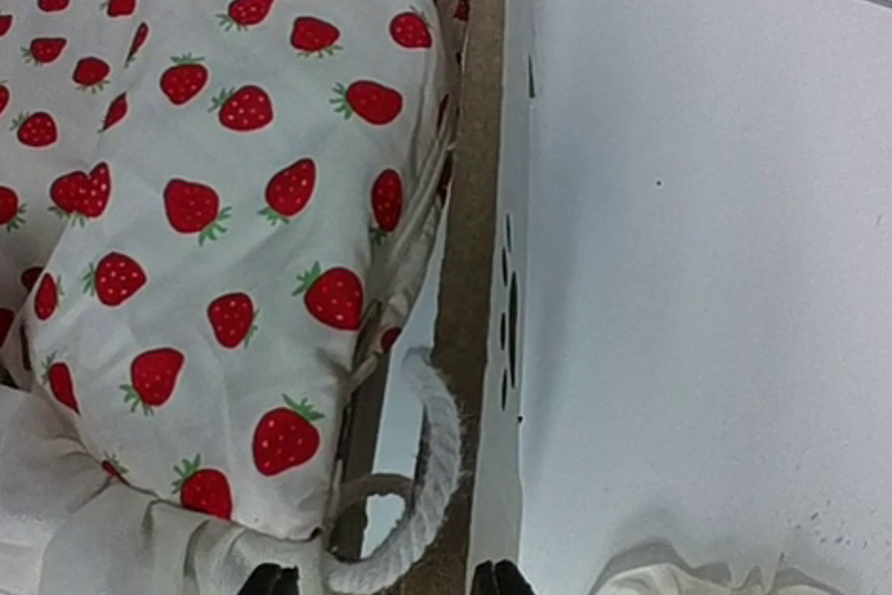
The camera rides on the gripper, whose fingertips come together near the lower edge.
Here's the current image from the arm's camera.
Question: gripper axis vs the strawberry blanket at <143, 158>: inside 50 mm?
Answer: Nope.

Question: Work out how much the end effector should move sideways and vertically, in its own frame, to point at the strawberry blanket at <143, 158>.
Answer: Left 73 mm / up 32 mm.

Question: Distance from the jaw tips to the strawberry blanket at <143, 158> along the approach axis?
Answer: 123 mm.

